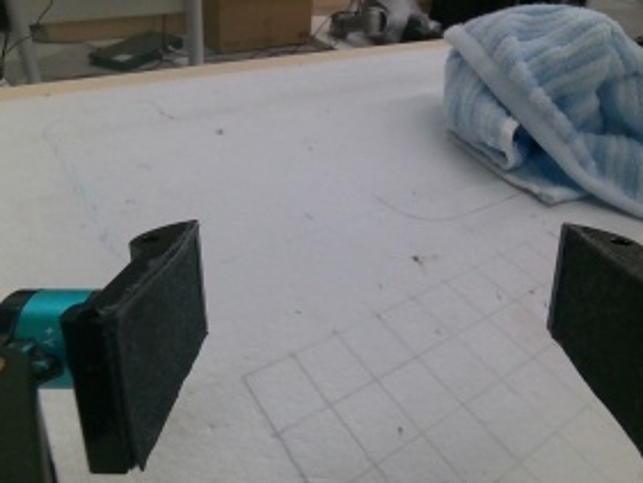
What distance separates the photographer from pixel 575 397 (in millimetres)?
175

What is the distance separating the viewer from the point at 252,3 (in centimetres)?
223.7

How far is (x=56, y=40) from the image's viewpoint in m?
2.175

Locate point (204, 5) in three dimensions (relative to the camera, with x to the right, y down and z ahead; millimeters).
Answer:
(-532, -1077, 2243)

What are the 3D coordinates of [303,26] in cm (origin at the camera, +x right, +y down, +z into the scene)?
(-9.0, -106.1, 242.0)

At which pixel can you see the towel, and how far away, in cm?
(586,127), 29.1 cm

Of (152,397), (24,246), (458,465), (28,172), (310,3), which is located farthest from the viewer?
(310,3)

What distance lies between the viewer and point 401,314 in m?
0.200

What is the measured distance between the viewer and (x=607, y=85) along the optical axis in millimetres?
286

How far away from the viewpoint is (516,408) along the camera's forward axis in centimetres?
17.0

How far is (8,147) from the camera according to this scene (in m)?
0.273

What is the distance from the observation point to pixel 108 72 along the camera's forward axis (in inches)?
78.28

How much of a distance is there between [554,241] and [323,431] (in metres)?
0.162

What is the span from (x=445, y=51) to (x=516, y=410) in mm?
425

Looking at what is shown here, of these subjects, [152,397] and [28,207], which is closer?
[152,397]

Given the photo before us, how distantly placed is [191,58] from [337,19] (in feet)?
3.067

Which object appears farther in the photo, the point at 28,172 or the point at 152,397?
the point at 28,172

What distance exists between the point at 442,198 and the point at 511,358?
11.0 centimetres
